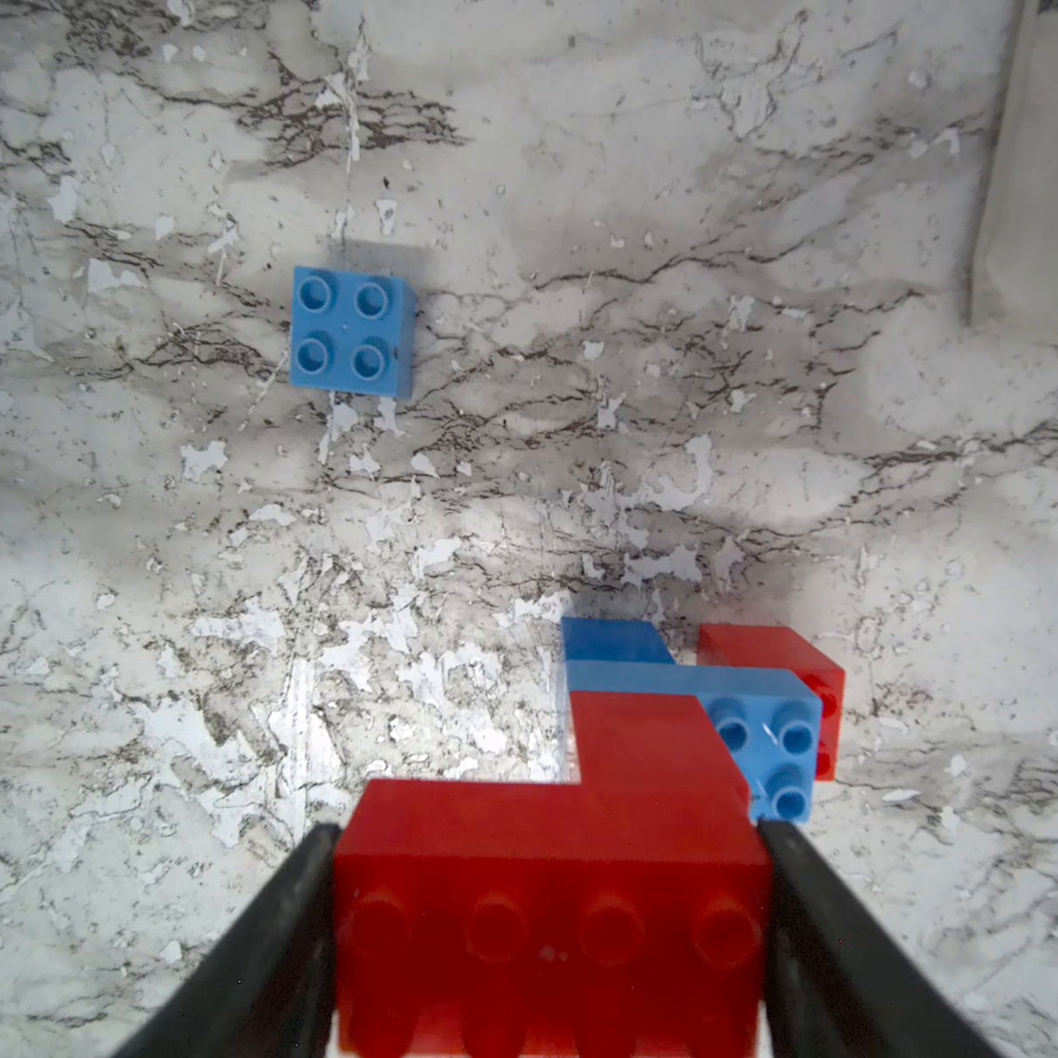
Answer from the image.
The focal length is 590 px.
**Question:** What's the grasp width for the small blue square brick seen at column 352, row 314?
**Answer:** A grasp on the small blue square brick seen at column 352, row 314 requires a jaw opening of about 3.5 cm.

